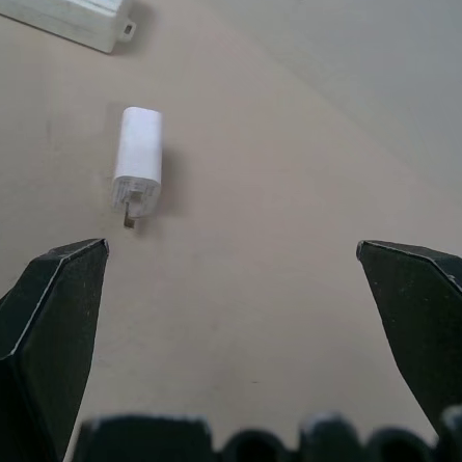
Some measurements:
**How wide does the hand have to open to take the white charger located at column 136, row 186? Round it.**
0.02 m

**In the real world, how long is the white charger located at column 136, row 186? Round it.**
0.07 m

